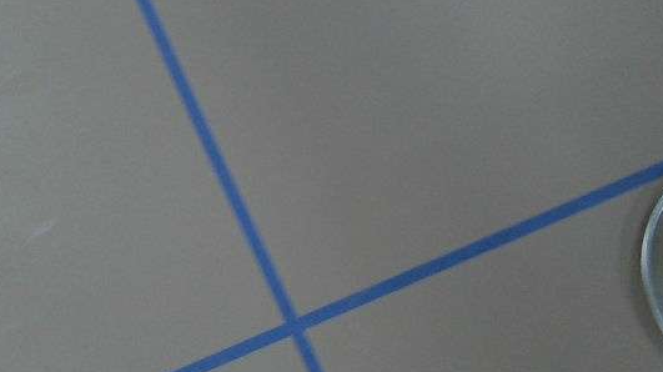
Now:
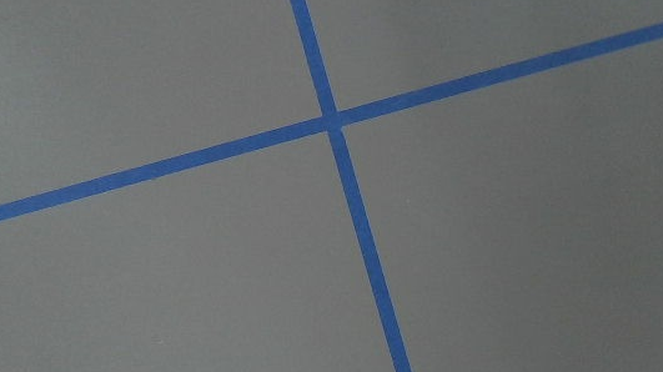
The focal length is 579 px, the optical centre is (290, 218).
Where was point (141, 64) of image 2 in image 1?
[118, 299]
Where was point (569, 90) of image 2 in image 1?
[514, 266]
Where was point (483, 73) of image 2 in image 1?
[428, 261]
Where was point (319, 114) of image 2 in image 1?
[282, 322]
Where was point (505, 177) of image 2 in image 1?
[465, 358]
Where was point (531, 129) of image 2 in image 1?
[482, 308]
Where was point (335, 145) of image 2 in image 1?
[301, 348]
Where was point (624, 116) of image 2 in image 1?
[572, 283]
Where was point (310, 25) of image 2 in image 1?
[262, 241]
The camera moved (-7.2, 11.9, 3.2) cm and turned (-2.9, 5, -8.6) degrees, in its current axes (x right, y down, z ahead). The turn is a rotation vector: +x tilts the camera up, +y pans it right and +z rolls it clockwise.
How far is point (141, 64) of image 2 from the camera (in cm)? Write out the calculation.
In image 1: (118, 299)
Lens distortion: small
Without the rotation = (118, 299) rotated by (2.9, -5, 8.6) degrees = (54, 240)
Shift in y = 240 − 64 = 176 px
Pixels from centre = 240 − 218 = 22 px
Depth = (focal length × move down − pixels from centre × move ahead) ÷ shift = (579 × 11.9 − 22 × 3.2) ÷ 176 = (6890.1 − 70.4) ÷ 176 = 6819.7 ÷ 176 = 38.7 cm
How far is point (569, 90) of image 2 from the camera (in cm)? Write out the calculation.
In image 1: (514, 266)
Lens distortion: small
Without the rotation = (514, 266) rotated by (2.9, -5, 8.6) degrees = (450, 264)
Shift in y = 264 − 90 = 174 px
Pixels from centre = 264 − 218 = 46 px
Depth = (focal length × move down − pixels from centre × move ahead) ÷ shift = (579 × 11.9 − 46 × 3.2) ÷ 174 = (6890.1 − 147.2) ÷ 174 = 6742.9 ÷ 174 = 38.8 cm
